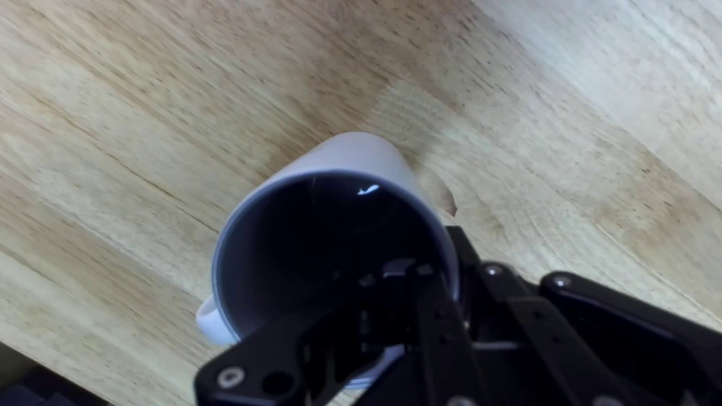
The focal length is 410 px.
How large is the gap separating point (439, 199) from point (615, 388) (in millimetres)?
193

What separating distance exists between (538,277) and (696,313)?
11.1 cm

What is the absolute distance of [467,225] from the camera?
26.7cm

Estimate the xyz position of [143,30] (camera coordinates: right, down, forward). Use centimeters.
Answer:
(-12.8, -10.2, 24.0)

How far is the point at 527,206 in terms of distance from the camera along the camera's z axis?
0.262 metres

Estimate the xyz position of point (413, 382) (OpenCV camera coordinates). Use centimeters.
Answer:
(1.0, 3.6, 8.5)

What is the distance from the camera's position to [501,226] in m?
0.266

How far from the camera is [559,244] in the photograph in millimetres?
269

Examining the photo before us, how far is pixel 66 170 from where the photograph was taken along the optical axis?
267 mm

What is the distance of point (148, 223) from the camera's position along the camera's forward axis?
276mm

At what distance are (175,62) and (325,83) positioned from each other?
0.089 meters

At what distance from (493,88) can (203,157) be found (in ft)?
0.595

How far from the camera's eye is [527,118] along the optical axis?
24.6 cm

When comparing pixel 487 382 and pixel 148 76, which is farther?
pixel 148 76

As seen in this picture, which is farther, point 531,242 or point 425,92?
point 531,242

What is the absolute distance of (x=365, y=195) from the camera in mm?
261

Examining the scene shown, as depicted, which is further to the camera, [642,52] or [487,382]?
[642,52]
